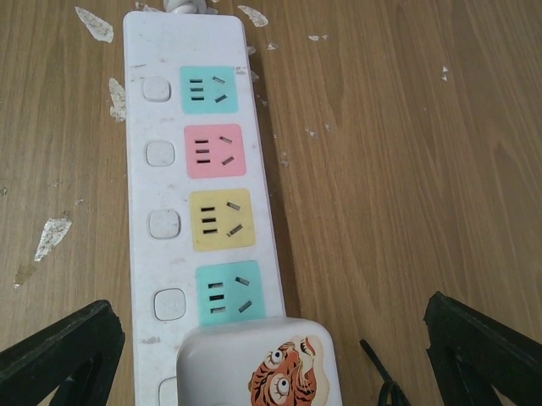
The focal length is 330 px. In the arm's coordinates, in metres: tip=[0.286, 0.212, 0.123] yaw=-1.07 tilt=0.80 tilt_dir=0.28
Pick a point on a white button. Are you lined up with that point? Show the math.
White button: at (170, 300)
Where the gripper would land if it went straight down: (250, 316)
Gap right in the picture ≈ -0.034 m
Gap up in the picture ≈ 0.007 m
Picture right, in the arm's axes = (cos(yaw), sin(yaw)) = (cos(-1.07), sin(-1.07)) = (0.480, -0.877)
Picture up, in the arm's axes = (-sin(yaw), cos(yaw)) = (0.877, 0.480)
Move = gap right × picture right + gap up × picture up = -0.034 × (0.480, -0.877) + 0.007 × (0.877, 0.480) = (-0.010, 0.033) m
Target = tip + move = (0.286, 0.212) + (-0.010, 0.033) = (0.276, 0.245) m
Distance to move = √((-0.010)² + 0.033²) = 0.034 m
Lined up (within 0.02 m)? 0.034 ≥ 0.02, so no
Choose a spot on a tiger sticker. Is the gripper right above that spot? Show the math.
Tiger sticker: at (290, 378)
Where the gripper would land if it went straight down: (250, 316)
Gap right in the picture ≈ 0.011 m
Gap up in the picture ≈ -0.021 m
Picture right, in the arm's axes = (cos(yaw), sin(yaw)) = (cos(-1.07), sin(-1.07)) = (0.480, -0.877)
Picture up, in the arm's axes = (-sin(yaw), cos(yaw)) = (0.877, 0.480)
Move = gap right × picture right + gap up × picture up = 0.011 × (0.480, -0.877) + (-0.021) × (0.877, 0.480) = (-0.013, -0.020) m
Target = tip + move = (0.286, 0.212) + (-0.013, -0.020) = (0.273, 0.192) m
Distance to move = √((-0.013)² + (-0.020)²) = 0.024 m
Lined up (within 0.02 m)? 0.024 ≥ 0.02, so no
